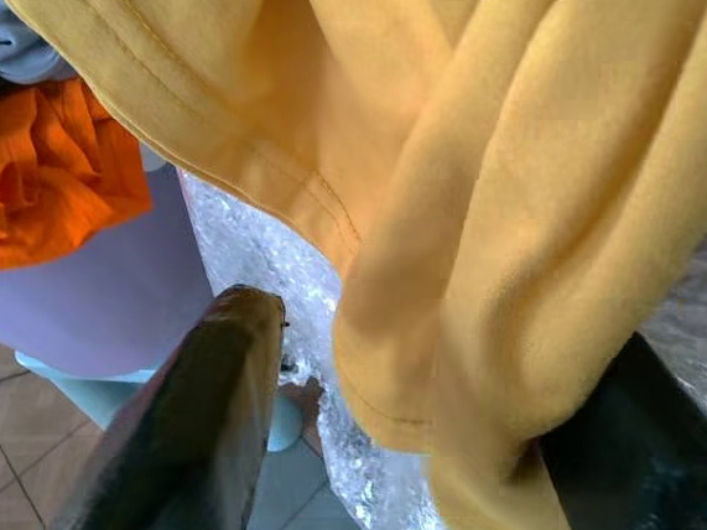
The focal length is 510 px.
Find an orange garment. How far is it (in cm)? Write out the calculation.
Position in the image: (53, 170)
Edge pixels: (22, 90), (62, 255)
Apparent span = √((62 − 22)² + (255 − 90)²) = 170 px
Real span ≈ 10.7 cm
Depth = focal length × real span ÷ apparent span = 510 × 10.7 ÷ 170 = 32.1 cm
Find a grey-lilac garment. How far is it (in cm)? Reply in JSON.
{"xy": [22, 58], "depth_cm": 31.0}
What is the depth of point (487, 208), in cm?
6.5
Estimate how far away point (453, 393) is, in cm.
7.8
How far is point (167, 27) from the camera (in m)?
0.089
